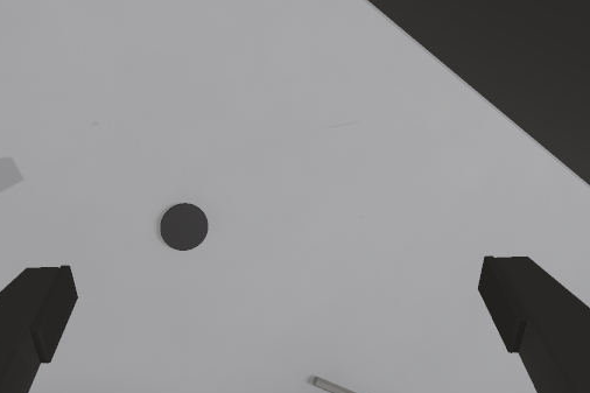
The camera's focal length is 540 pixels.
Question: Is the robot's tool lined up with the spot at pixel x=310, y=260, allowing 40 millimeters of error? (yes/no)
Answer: No

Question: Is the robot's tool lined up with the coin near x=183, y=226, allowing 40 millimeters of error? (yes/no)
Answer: No

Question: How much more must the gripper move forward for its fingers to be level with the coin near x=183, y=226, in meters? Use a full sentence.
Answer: Only counting the approach direction, the coin near x=183, y=226 is forward of the fingertip plane by 0.09 meters.

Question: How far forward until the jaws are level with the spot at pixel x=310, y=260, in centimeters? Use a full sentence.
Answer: The remaining forward travel before the fingers are even with the spot at pixel x=310, y=260 is 10 centimeters.

